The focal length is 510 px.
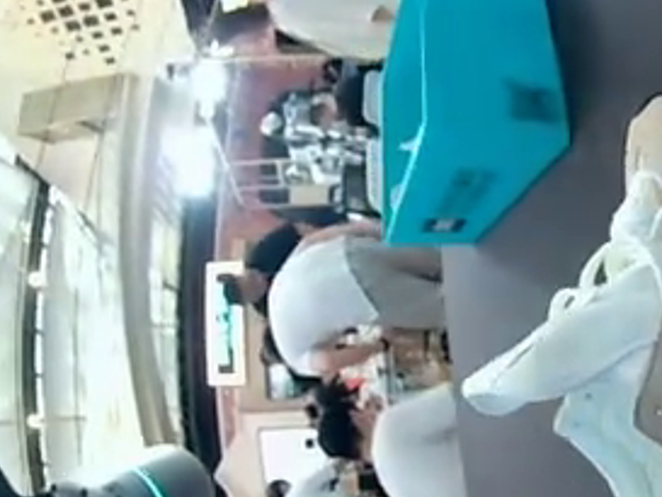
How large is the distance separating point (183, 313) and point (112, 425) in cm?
175.8

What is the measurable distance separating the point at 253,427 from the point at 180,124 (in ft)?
13.126

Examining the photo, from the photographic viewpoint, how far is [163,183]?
6.437 metres

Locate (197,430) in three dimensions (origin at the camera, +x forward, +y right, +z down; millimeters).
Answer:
(6760, -2021, 2375)

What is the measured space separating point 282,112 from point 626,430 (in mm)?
4979

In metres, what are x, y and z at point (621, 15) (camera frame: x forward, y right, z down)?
(0.338, 0.213, -0.202)

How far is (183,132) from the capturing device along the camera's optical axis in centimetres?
641.3

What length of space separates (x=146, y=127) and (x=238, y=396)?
12.065ft

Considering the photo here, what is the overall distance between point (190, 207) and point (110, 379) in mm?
2382

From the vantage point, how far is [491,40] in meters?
0.463

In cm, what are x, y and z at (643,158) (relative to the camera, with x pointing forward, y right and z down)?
(21.9, 15.1, -5.1)

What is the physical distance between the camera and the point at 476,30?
46.7 centimetres

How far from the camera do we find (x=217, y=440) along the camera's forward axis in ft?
22.104

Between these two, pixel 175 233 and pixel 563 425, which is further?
pixel 175 233

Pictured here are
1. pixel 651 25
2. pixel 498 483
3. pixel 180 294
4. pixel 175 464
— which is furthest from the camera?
pixel 180 294

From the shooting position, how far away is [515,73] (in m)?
0.452

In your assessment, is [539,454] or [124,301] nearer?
[539,454]

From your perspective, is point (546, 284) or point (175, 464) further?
point (546, 284)

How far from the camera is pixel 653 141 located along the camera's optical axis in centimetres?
21.2

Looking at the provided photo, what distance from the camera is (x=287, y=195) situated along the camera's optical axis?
638.1 centimetres

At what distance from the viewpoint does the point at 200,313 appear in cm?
680.3

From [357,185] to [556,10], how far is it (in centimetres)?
397.8

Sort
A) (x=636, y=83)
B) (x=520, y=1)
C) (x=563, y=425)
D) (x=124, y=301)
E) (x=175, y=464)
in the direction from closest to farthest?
(x=563, y=425) → (x=636, y=83) → (x=175, y=464) → (x=520, y=1) → (x=124, y=301)
